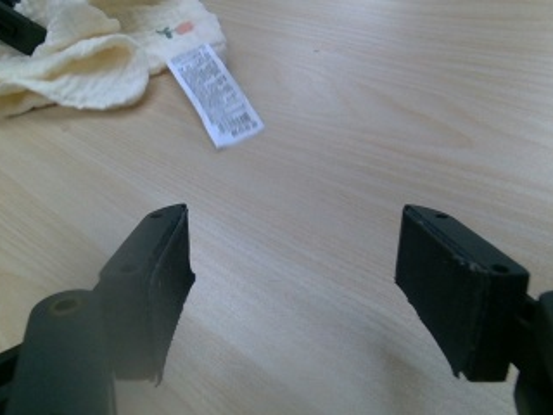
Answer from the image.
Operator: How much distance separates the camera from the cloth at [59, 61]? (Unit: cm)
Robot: 23.5 cm
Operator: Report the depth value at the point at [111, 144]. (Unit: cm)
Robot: 20.5 cm
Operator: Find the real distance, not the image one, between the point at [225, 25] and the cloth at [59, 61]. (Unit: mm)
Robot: 116 mm
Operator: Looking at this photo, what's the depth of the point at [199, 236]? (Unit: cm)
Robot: 16.0 cm
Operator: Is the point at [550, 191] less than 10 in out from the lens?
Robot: yep
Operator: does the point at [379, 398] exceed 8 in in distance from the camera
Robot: nope
